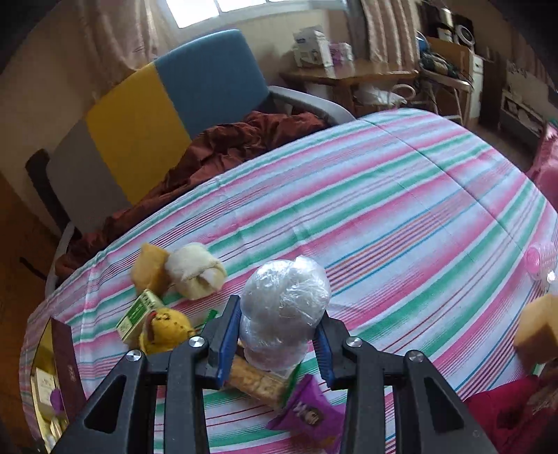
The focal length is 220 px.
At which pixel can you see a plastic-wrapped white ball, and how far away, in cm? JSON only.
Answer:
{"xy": [284, 304], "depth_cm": 9.6}

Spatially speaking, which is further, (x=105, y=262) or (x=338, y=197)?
(x=105, y=262)

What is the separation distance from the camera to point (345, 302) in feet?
0.58

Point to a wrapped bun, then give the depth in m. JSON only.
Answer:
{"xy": [195, 271], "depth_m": 0.199}

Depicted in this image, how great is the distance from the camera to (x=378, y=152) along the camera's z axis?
283mm

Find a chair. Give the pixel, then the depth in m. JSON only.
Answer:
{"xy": [167, 105], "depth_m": 0.625}

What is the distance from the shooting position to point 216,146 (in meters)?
0.49

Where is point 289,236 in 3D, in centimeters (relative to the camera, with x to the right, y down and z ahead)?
(1.6, -0.8, 23.8)

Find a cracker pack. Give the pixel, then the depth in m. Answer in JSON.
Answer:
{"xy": [258, 379], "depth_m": 0.138}

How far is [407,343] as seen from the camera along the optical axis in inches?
5.40

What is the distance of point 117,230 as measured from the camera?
1.206ft

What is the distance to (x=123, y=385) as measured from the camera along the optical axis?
0.164 feet

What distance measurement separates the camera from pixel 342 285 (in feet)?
0.61

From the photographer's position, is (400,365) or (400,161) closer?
(400,365)

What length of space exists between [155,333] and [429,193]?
1.105 ft

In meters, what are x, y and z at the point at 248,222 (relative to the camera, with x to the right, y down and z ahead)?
(-0.034, -0.027, 0.269)

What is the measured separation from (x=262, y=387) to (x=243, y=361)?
2.6 cm

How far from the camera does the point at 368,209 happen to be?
0.23 m

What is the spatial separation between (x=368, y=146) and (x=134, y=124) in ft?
2.75

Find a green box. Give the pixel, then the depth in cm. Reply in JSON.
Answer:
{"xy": [138, 313], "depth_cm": 19.7}

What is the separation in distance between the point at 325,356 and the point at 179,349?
58 mm

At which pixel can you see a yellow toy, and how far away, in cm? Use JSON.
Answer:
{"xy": [166, 330], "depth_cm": 16.4}

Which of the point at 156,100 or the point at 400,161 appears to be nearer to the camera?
the point at 400,161
